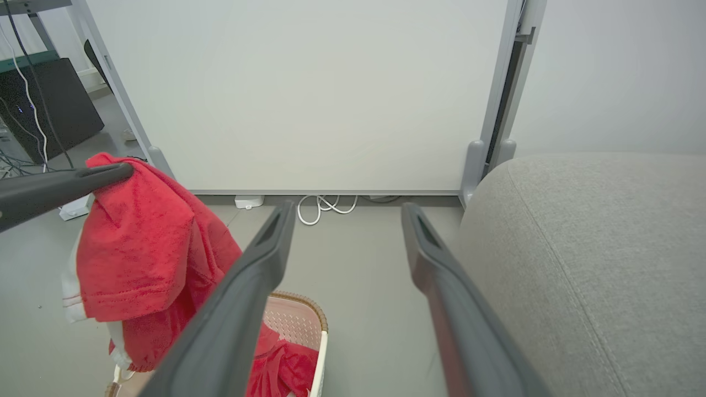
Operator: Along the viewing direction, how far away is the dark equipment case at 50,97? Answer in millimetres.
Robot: 1430 mm.
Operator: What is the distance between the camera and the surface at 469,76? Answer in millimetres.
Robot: 616 mm.
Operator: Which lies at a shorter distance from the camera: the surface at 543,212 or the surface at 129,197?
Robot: The surface at 129,197.
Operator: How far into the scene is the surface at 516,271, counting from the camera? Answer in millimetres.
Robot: 302 mm.
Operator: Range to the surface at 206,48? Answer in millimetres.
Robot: 637 mm.
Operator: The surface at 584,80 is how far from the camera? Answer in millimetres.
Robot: 586 mm.
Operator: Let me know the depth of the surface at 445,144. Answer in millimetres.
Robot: 721 mm.
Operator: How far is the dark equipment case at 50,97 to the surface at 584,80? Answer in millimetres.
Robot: 2411 mm.
